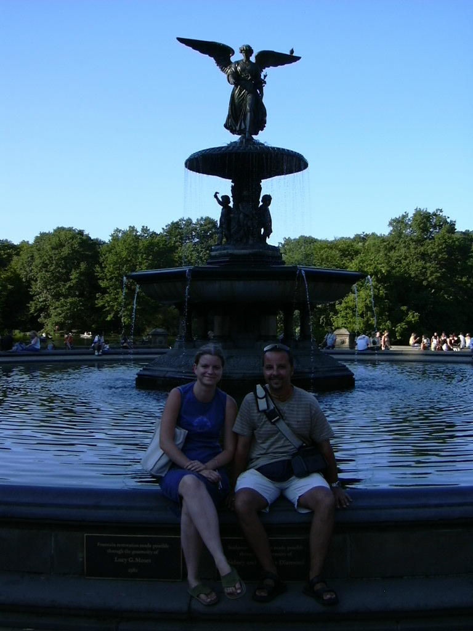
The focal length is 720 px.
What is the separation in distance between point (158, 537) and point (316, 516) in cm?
84

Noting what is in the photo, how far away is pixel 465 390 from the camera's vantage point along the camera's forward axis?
1190 centimetres

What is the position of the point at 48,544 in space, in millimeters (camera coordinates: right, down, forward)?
(-995, 1214, 3846)

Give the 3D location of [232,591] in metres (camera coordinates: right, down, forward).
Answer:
(-0.02, 1.34, 3.52)

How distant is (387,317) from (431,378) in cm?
3826

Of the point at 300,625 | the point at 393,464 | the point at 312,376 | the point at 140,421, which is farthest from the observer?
the point at 312,376

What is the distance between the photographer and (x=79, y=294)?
61.1 meters

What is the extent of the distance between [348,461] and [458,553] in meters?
2.10

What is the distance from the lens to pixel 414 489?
13.1 feet

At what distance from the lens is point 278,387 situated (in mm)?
4129

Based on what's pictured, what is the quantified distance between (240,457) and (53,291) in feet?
195

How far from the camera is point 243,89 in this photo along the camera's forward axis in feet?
54.1

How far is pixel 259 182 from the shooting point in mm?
16766

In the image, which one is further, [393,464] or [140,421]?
[140,421]

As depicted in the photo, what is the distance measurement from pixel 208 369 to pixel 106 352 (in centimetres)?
1899

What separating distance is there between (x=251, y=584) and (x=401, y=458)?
265cm

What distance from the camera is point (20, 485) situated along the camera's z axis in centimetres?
401

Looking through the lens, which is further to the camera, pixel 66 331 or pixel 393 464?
pixel 66 331

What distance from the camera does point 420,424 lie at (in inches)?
317

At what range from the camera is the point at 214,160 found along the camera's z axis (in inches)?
634

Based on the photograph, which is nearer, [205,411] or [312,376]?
[205,411]

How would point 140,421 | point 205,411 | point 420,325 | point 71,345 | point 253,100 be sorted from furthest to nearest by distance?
point 420,325 → point 71,345 → point 253,100 → point 140,421 → point 205,411

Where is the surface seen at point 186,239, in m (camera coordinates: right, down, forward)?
(-5.34, -8.09, 77.06)
